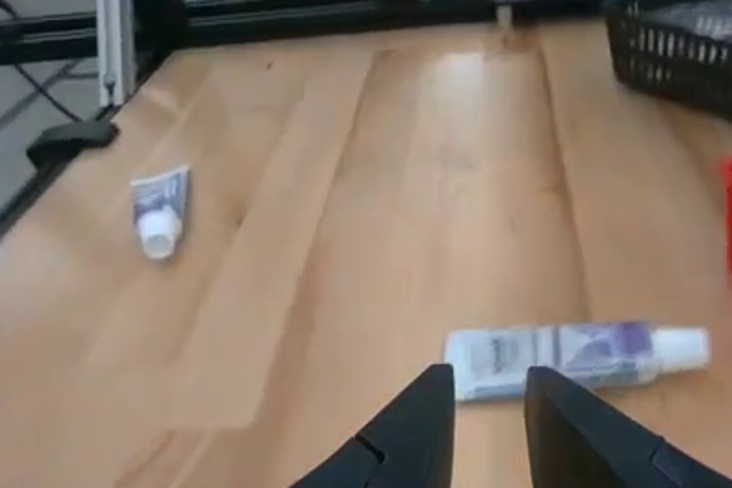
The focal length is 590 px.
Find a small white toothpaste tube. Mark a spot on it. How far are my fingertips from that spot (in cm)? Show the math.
Where the fingertips would meet: at (502, 386), depth ≈ 10.9 cm
Small white toothpaste tube: at (161, 192), depth ≈ 33.7 cm
Ahead = object depth - fingertip depth = 33.7 - 10.9 = 22.8 cm
Right of the fingertips ≈ -17.3 cm
Down from the fingertips ≈ -7.2 cm
Straight-line distance = √(ahead² + right² + down²) = √(22.8² + (-17.3)² + (-7.2)²) = 29.5 cm
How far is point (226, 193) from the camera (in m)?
0.355
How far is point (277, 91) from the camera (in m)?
0.454
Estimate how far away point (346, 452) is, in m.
0.070
